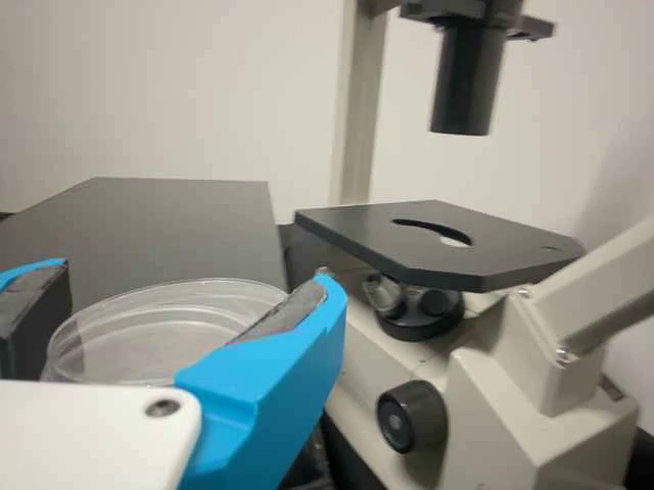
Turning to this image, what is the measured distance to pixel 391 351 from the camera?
1.157 ft

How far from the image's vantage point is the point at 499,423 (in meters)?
0.266

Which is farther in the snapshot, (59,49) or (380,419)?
(59,49)

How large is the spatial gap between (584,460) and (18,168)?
1.179 m

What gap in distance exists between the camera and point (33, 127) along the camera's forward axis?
39.30 inches

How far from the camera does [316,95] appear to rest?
3.335 ft

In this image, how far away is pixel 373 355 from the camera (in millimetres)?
370

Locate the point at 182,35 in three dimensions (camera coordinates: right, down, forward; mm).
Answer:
(-310, -447, 961)

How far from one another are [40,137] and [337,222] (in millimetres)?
934

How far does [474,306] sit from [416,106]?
718 mm

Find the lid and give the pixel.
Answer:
[154,329]

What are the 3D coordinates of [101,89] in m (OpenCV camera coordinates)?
(-0.494, -0.339, 0.984)

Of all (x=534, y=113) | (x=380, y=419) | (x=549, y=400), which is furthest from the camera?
(x=534, y=113)

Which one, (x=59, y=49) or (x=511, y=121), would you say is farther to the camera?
(x=59, y=49)

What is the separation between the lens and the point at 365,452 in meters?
0.359

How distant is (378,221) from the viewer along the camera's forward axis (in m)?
0.382

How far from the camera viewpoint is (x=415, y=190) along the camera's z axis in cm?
102.2

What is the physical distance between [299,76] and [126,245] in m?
0.749
